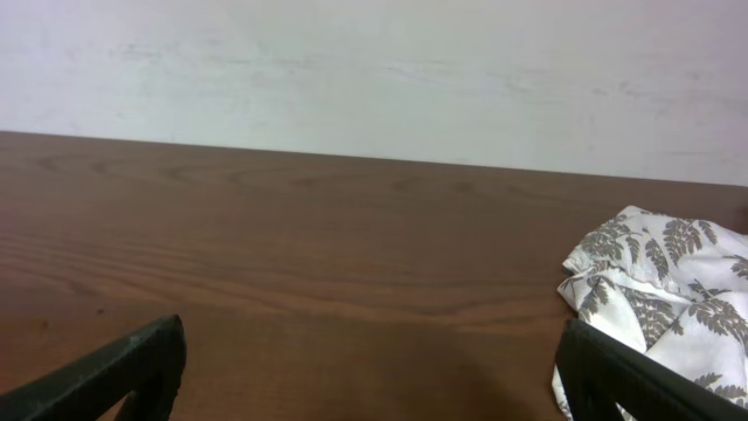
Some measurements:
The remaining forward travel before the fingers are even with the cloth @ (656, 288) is 8.5 in.
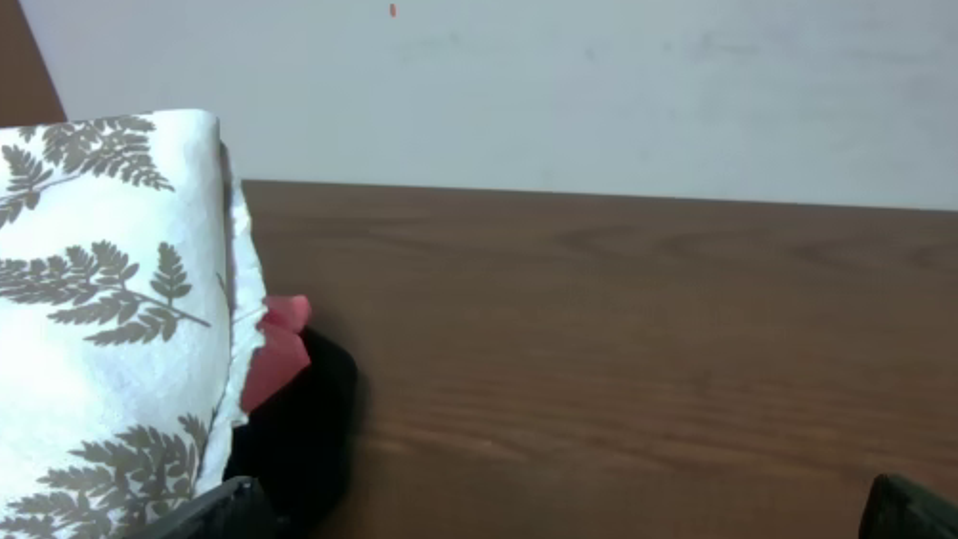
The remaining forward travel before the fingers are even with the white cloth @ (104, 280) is 3.9 in.
